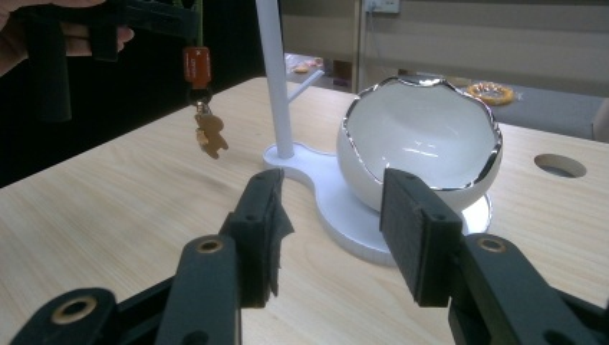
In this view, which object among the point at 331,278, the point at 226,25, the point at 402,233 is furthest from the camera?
the point at 226,25

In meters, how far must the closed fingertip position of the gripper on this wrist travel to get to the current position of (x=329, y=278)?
0.160

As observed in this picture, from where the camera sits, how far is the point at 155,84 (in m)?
0.811

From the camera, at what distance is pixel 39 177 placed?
391 mm

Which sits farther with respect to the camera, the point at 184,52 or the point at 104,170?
the point at 104,170

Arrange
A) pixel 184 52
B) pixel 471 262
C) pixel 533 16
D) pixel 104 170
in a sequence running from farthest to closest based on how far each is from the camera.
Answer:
pixel 533 16, pixel 104 170, pixel 184 52, pixel 471 262

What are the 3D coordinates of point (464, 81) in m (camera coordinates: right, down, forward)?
(1.158, -0.664, 2.226)

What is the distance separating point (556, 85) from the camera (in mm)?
1313

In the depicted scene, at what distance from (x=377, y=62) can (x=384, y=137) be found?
4.995ft

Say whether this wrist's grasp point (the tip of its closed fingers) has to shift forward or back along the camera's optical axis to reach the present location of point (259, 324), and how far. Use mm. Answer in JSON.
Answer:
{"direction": "forward", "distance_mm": 113}

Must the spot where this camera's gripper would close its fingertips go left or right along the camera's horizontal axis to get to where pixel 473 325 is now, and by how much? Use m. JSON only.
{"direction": "right", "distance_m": 0.027}

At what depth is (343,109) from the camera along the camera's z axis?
1.693 feet

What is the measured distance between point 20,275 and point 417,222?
34.2 cm

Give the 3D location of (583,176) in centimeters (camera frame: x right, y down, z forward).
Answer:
(31.0, 0.3, 34.1)

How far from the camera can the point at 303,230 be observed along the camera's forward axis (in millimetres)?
298

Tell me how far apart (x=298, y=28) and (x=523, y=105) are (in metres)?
1.468

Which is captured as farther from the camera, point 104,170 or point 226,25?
point 226,25

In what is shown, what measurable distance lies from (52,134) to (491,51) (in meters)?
1.617

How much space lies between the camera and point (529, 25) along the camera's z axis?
4.123ft

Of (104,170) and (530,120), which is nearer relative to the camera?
(104,170)

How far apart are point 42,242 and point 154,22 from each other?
0.235m

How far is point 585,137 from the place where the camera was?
158.8 cm

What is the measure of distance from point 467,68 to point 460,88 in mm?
771

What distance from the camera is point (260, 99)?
568 mm

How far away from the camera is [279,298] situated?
0.242 m

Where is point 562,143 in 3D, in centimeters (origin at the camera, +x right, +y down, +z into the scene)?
(33.3, -3.9, 39.8)

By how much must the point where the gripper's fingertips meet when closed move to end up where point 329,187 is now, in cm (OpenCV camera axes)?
(1.8, 0.6, 21.3)
